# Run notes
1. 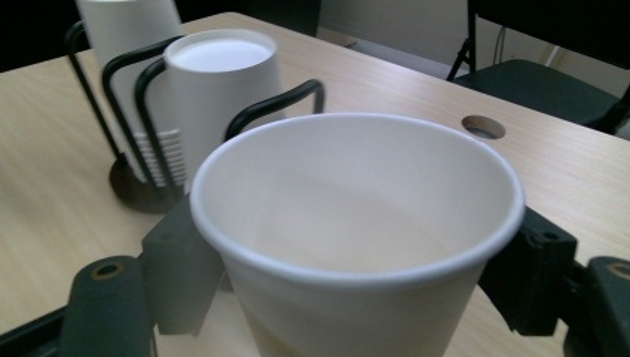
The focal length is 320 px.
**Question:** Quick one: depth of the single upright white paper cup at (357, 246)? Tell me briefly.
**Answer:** Approximately 10.1 cm.

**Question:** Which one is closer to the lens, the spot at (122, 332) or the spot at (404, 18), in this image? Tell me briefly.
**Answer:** Looks like the spot at (122, 332).

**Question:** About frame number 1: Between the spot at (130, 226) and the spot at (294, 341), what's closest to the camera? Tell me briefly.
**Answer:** The closer one is the spot at (294, 341).

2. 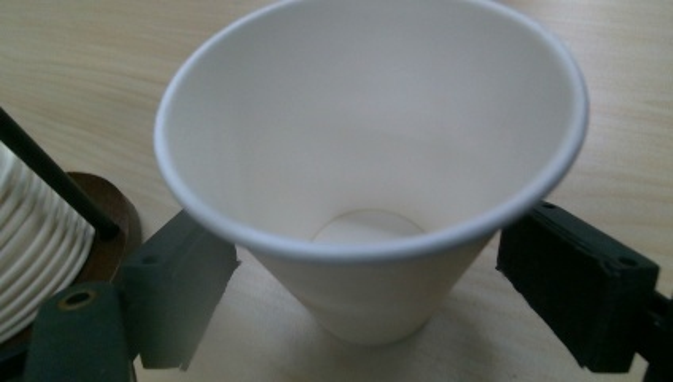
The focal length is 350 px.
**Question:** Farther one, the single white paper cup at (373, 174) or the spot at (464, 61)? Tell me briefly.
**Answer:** The single white paper cup at (373, 174), by depth.

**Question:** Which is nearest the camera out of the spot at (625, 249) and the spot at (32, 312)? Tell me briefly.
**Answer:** I'd say the spot at (625, 249).

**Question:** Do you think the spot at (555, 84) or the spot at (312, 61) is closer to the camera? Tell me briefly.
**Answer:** The spot at (555, 84), it seems.

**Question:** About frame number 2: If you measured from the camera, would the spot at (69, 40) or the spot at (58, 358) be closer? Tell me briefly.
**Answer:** Should be the spot at (58, 358).

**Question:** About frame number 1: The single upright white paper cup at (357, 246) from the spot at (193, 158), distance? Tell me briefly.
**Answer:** It comes to 11.1 cm.

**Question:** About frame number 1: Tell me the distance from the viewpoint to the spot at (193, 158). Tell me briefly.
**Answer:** 17.3 cm or so.

